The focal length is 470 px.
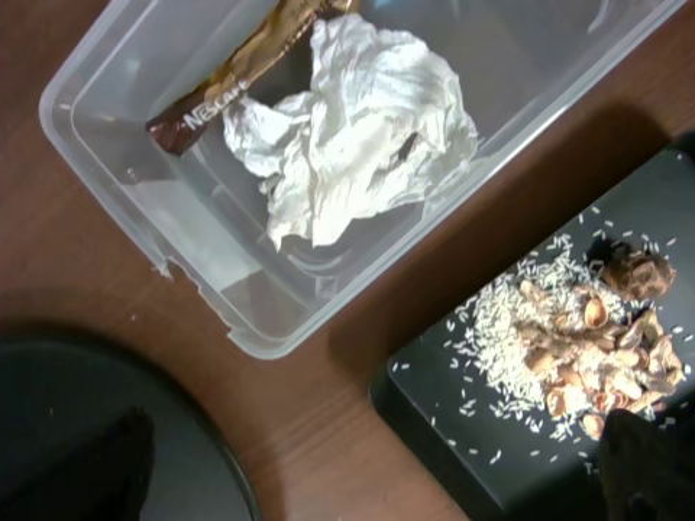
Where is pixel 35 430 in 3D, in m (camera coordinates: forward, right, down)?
(0.414, -0.266, 0.146)

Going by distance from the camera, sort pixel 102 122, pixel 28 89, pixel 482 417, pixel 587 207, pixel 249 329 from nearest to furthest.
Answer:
pixel 249 329 → pixel 102 122 → pixel 587 207 → pixel 482 417 → pixel 28 89

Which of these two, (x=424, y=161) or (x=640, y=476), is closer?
(x=640, y=476)

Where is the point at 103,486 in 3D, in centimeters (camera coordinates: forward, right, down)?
(8.1, -4.1, 3.8)

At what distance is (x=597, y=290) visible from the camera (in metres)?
0.31

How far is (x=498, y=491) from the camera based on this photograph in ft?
1.14

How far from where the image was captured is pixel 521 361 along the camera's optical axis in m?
0.33

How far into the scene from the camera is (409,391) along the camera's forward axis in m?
0.35

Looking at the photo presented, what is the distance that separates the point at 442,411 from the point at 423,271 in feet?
0.35

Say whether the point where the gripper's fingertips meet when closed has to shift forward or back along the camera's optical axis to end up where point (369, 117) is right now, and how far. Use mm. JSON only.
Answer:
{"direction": "forward", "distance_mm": 187}

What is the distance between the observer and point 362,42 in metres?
0.28

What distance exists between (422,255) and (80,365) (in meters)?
0.29

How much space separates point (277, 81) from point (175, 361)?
0.750ft

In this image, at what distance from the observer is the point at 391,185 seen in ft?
1.01

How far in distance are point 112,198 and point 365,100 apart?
0.15m

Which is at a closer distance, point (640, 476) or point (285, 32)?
point (640, 476)

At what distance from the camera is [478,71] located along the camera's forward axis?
0.991 feet

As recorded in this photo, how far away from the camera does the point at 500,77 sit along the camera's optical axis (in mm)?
300

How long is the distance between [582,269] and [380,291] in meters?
0.14

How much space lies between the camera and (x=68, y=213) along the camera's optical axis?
37.9 centimetres

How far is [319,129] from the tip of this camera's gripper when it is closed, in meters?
0.23

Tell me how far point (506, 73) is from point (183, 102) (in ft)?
0.69

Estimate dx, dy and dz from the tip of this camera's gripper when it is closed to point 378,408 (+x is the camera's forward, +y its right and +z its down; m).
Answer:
(0.254, 0.018, 0.076)

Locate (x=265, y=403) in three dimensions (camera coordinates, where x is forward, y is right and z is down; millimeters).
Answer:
(373, -64, 112)

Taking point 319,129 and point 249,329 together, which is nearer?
point 249,329

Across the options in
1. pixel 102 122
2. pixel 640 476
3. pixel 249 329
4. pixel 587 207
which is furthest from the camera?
pixel 587 207

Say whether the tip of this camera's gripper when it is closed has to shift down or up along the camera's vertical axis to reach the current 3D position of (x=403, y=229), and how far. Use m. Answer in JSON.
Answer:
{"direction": "up", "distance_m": 0.056}
